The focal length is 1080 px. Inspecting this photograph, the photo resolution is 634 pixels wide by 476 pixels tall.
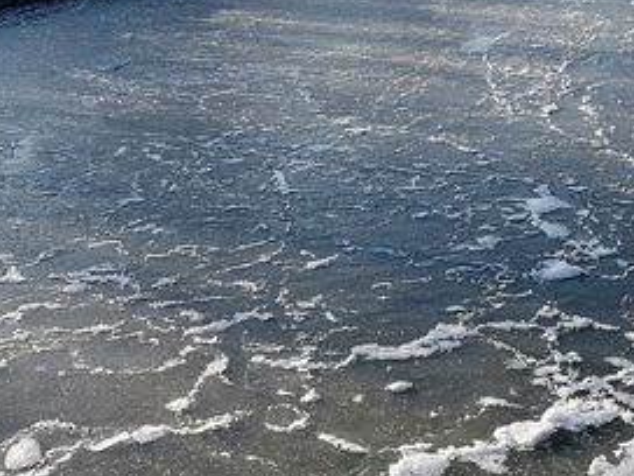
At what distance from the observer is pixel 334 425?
6.37 meters

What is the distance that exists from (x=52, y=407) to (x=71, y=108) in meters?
8.63

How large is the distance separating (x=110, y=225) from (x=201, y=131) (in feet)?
11.9

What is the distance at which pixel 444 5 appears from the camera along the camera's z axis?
24149 mm

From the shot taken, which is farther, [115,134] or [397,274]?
[115,134]

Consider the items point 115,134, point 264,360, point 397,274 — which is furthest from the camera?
point 115,134

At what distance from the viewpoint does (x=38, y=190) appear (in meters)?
11.1

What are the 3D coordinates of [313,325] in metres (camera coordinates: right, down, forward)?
(-0.02, 0.63, 7.77)

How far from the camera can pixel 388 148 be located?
12357mm

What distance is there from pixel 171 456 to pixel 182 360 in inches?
48.3

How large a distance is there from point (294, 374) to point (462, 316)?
1482mm

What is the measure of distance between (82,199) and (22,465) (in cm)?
501

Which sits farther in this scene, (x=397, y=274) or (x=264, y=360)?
(x=397, y=274)

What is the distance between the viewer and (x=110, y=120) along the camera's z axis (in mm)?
14085

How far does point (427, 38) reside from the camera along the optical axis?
775 inches

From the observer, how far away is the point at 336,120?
13792 mm

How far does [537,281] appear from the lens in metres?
8.47

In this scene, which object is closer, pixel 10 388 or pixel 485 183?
pixel 10 388

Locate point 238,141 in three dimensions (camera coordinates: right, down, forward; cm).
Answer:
(-91, -114, 1291)

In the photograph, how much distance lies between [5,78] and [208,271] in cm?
938

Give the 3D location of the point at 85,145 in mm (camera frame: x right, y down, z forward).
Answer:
(-2662, -1062, 12833)

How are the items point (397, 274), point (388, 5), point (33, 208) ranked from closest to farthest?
point (397, 274), point (33, 208), point (388, 5)

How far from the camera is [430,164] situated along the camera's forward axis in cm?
1167
